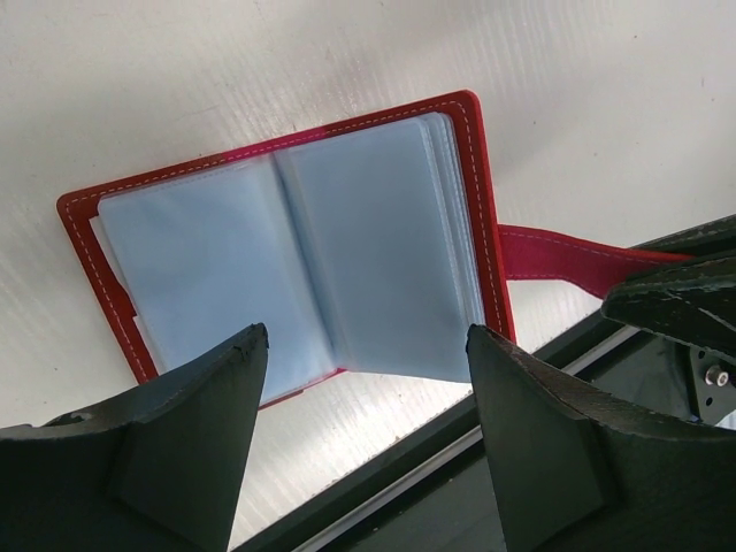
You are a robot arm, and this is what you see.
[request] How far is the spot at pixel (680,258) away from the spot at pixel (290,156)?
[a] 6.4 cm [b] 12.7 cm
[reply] [b] 12.7 cm
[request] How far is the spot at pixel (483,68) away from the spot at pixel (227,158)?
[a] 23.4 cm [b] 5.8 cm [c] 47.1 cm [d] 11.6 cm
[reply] [d] 11.6 cm
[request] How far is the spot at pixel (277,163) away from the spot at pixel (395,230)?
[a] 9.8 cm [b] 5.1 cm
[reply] [b] 5.1 cm
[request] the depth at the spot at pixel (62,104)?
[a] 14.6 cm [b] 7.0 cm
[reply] [a] 14.6 cm
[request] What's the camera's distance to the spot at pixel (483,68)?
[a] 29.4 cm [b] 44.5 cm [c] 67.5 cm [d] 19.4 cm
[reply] [d] 19.4 cm
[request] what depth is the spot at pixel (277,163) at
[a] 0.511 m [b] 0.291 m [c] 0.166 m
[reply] [c] 0.166 m
